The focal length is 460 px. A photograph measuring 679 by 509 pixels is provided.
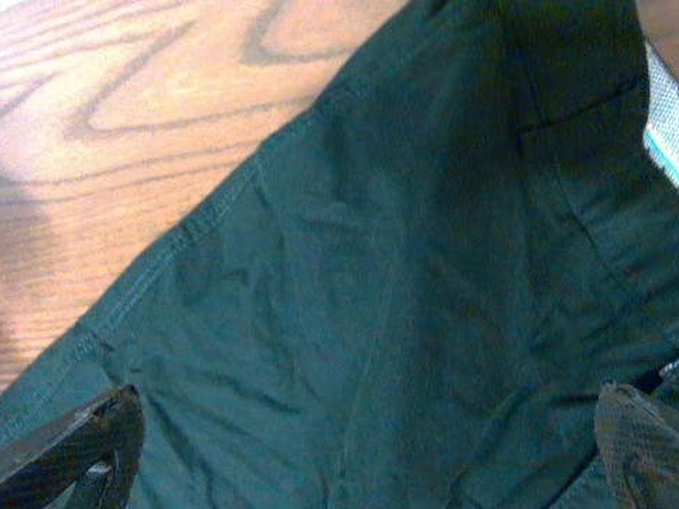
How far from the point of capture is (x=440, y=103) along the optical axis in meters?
0.22

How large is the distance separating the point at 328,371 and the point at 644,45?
0.21m

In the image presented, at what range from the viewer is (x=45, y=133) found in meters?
0.32

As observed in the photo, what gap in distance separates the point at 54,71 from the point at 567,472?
0.39 metres

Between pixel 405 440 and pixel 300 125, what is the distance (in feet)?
0.55

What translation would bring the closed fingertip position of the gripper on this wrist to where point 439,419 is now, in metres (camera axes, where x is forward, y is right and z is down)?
(0.117, 0.042, 0.043)

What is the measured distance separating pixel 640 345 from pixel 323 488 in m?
0.16

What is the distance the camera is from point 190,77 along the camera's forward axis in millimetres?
276

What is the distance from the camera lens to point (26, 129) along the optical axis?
0.33 m

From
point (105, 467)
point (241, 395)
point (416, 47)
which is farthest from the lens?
point (241, 395)

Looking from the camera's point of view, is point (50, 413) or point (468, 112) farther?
point (50, 413)

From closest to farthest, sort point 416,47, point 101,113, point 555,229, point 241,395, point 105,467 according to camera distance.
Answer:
1. point 105,467
2. point 555,229
3. point 416,47
4. point 241,395
5. point 101,113

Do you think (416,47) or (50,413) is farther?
(50,413)

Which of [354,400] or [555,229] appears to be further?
[354,400]

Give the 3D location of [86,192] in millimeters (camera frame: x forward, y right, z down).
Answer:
(304, -162, -40)

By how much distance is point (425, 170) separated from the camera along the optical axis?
0.22 metres

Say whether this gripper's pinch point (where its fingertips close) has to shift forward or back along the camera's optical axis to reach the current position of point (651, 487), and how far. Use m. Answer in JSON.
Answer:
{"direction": "back", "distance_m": 0.021}

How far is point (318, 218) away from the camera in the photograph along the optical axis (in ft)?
0.78

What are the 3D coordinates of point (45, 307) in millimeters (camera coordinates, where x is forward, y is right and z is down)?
(313, -194, 35)

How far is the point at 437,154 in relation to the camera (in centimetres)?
21.5

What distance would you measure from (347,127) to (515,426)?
0.16 meters

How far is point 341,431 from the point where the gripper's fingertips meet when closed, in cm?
14.7

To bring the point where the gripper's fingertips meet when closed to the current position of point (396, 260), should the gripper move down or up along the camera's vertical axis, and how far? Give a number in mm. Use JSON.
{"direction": "up", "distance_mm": 31}

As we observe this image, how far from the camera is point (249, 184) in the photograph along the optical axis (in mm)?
256

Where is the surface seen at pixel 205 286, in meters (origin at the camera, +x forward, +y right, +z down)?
(0.266, -0.075, 0.018)

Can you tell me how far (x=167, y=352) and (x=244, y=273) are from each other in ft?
0.23

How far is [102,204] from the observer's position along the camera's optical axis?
29.8cm
